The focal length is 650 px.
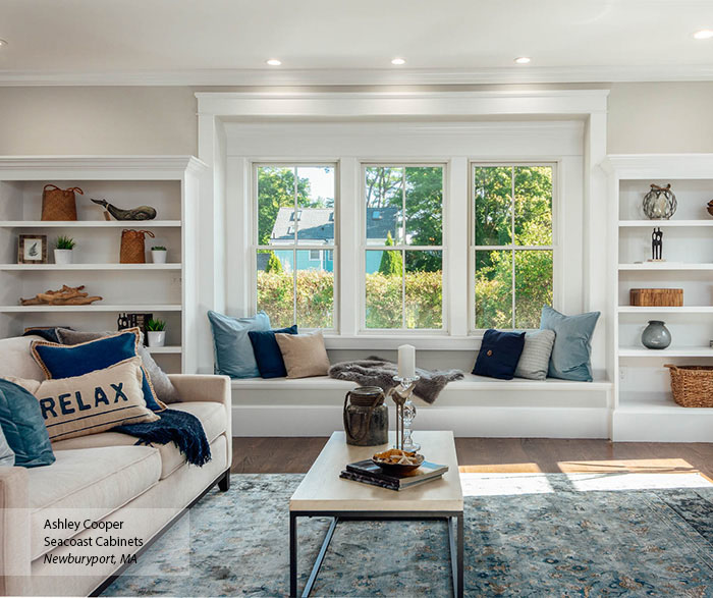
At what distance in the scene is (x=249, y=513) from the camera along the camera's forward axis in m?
3.17

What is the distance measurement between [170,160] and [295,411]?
81.3 inches

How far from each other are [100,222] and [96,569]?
3.21 metres

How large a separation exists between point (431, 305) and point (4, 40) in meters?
3.65

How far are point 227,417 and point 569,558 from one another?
1.89 m

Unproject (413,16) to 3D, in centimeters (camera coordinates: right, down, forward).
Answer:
(34, -170, 391)

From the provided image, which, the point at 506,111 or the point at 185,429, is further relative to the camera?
the point at 506,111

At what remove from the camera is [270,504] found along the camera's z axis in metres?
3.31

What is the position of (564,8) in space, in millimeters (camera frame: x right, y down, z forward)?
(1207, -1682, 3764)

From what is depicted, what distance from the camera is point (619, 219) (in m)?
5.04

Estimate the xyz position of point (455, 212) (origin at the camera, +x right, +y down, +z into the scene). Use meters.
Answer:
(0.81, -0.71, 5.33)

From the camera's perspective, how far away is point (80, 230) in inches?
203

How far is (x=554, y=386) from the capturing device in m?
4.82

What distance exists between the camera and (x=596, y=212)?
498 centimetres

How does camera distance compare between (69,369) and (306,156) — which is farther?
(306,156)

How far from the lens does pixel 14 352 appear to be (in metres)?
2.96

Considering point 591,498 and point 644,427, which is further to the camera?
point 644,427

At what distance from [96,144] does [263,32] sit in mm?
1782

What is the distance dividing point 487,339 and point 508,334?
17 centimetres

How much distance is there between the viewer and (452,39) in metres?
4.28

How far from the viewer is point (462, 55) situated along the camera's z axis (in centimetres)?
460
